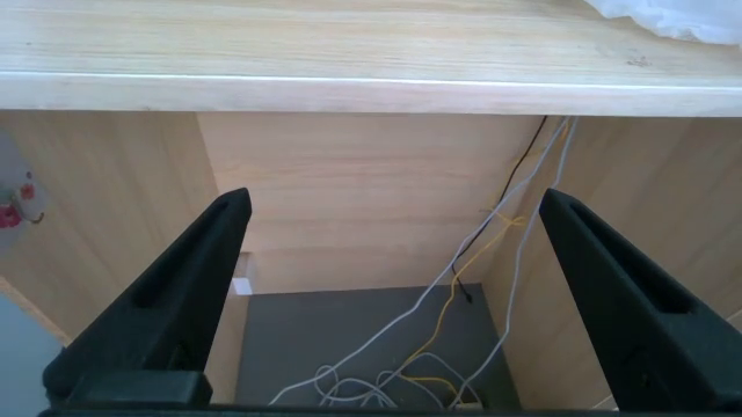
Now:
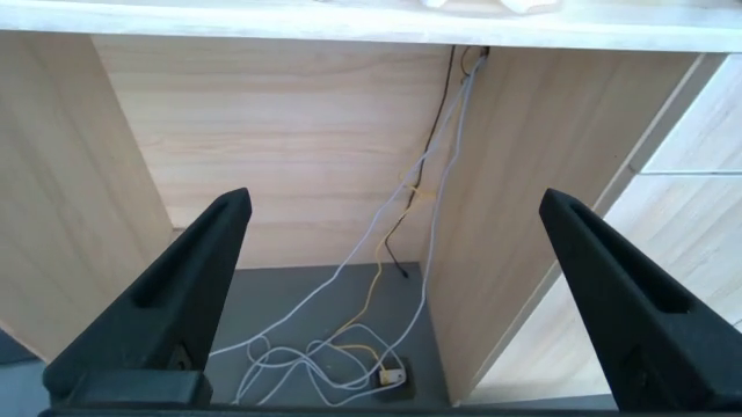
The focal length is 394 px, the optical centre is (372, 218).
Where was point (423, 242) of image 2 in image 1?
[490, 266]
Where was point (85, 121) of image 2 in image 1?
[178, 152]
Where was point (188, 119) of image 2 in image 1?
[270, 144]
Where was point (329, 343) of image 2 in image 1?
[400, 374]
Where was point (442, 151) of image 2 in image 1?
[530, 175]
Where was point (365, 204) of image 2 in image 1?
[438, 228]
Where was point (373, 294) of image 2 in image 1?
[439, 320]
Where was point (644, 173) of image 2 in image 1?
out of view
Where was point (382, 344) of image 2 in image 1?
[456, 377]
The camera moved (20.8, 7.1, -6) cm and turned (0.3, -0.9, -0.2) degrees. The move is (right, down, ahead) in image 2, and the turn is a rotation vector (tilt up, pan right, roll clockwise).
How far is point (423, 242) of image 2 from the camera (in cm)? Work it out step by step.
Match in image 1: (490, 266)
Lens distortion: small
Corrected for the turn = (490, 266) rotated by (-0.3, 0.9, 0.2) degrees = (497, 269)
Shift in x = 497 - 423 = 74 px
Pixels from centre = 497 - 372 = 125 px
Depth = (focal length × move right - pixels from centre × move ahead) / shift = (394 × 20.8 - 125 × (-6)) / 74 = (8195.2 - (-750)) / 74 = 8945.2 / 74 = 120.9 cm
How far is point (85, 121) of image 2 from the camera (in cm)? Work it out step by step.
Match in image 1: (178, 152)
Lens distortion: small
Corrected for the turn = (178, 152) rotated by (-0.3, 0.9, 0.2) degrees = (186, 154)
Shift in x = 186 - 85 = 101 px
Pixels from centre = 186 - 372 = -186 px
Depth = (focal length × move right - pixels from centre × move ahead) / shift = (394 × 20.8 - (-186) × (-6)) / 101 = (8195.2 - 1116) / 101 = 7079.2 / 101 = 70.1 cm
